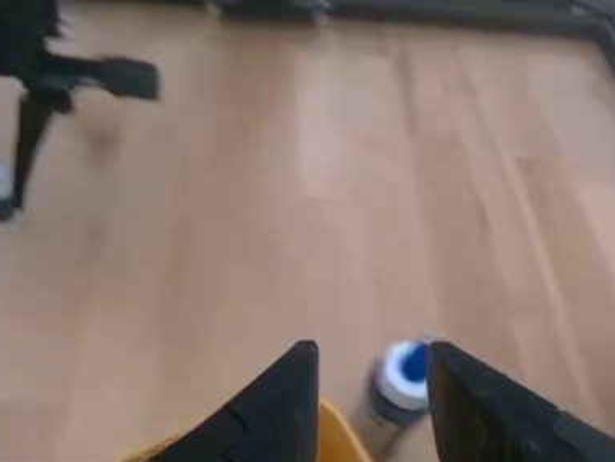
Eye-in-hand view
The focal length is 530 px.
Along the approach axis only, how far from the fingertips to the bottle located at 394,407 in centimeters? Return JSON.
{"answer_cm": 11.1}

In image terms, is the bottle located at 394,407 left of the end effector? Return JSON.
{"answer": false}

